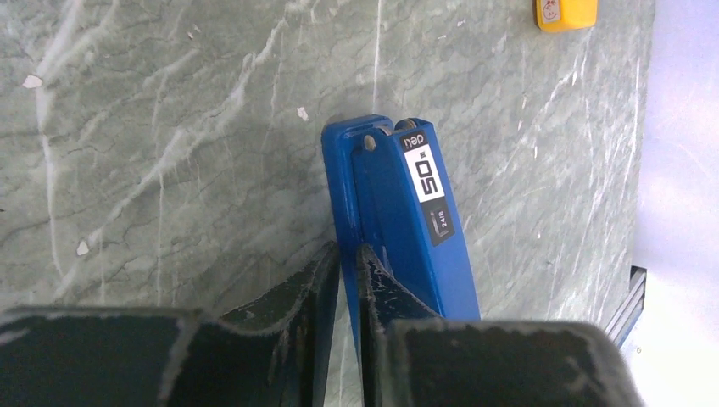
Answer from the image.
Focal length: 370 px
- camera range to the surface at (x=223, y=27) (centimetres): 11.1
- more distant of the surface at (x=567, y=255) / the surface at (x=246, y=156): surface at (x=567, y=255)
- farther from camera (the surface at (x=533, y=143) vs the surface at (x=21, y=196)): surface at (x=533, y=143)
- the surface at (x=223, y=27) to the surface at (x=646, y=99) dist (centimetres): 51.6
